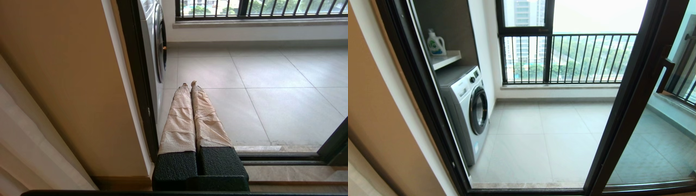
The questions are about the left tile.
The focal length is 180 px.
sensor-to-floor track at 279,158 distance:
103cm
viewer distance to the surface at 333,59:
193cm
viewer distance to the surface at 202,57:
214cm
